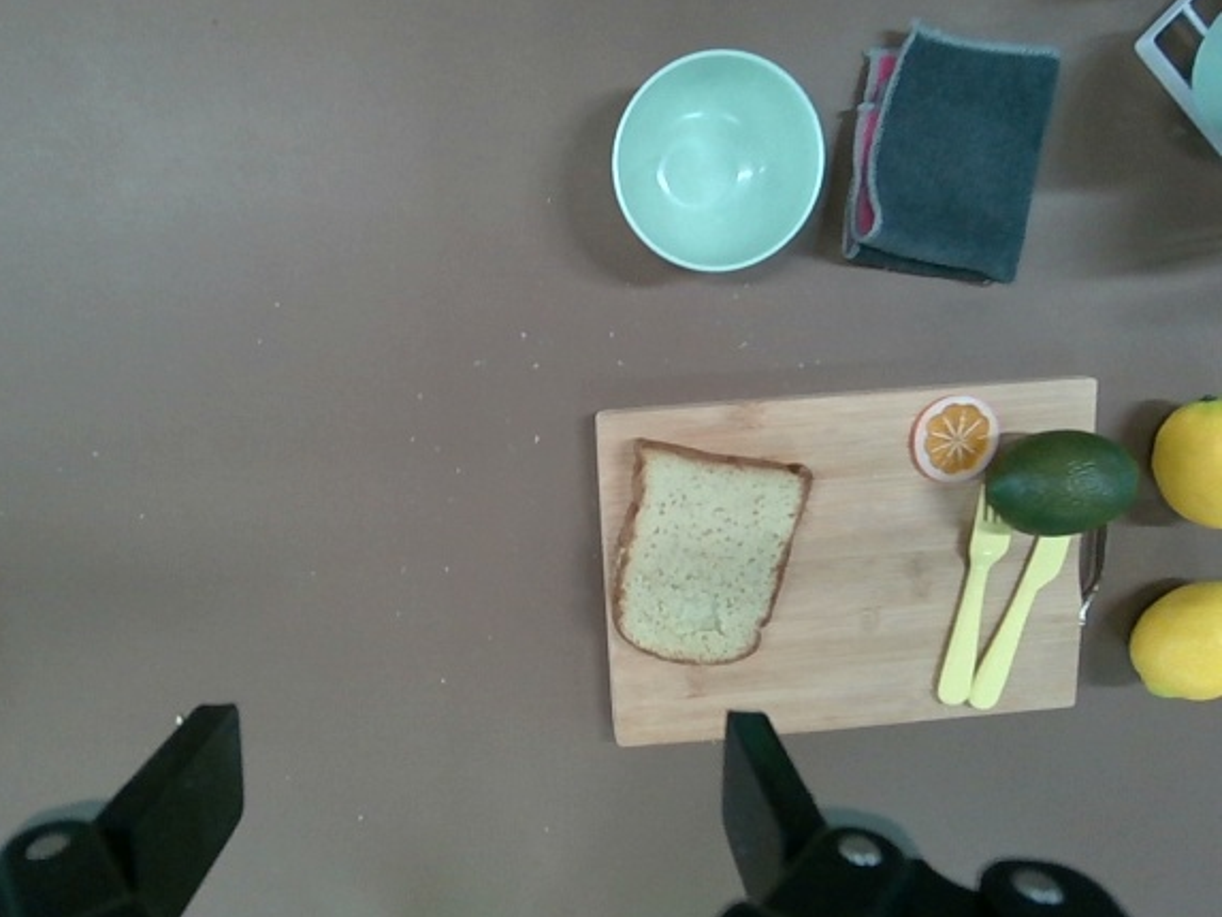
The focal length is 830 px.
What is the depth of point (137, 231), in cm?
51.4
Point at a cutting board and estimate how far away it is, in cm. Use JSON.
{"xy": [854, 638], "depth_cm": 57.0}
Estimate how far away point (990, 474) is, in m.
0.521
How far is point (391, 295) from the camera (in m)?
0.526
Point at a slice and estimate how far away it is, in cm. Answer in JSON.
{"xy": [713, 521], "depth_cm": 52.4}
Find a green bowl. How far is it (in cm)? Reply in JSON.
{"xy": [717, 161], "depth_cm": 50.1}
